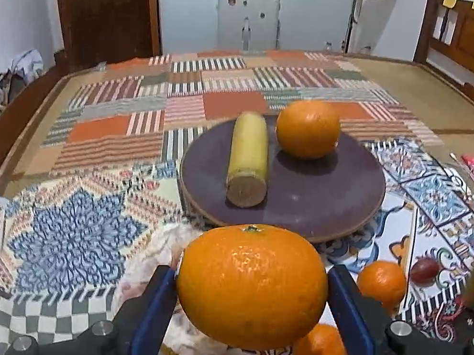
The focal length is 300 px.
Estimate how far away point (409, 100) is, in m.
0.97
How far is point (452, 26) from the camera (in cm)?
110.7
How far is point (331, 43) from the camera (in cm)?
204.4
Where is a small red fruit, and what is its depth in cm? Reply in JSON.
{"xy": [424, 270], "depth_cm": 20.5}
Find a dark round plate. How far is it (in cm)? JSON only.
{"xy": [329, 202], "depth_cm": 26.3}
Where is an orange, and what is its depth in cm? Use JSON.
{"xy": [307, 128], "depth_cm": 27.6}
